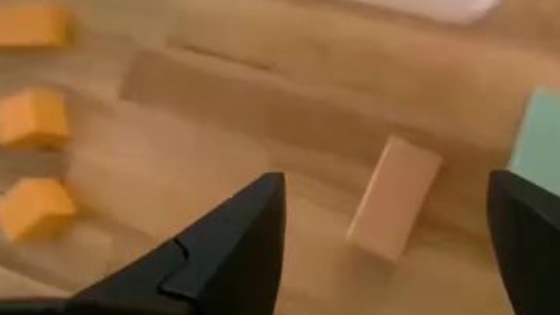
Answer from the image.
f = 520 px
To head to the pale wooden brick near column 393, row 198, should the teal-green brick near column 551, row 140 move down or up in the image? down
To bring the pale wooden brick near column 393, row 198 to the teal-green brick near column 551, row 140, should the robot move it toward the left or the right side of the image? right
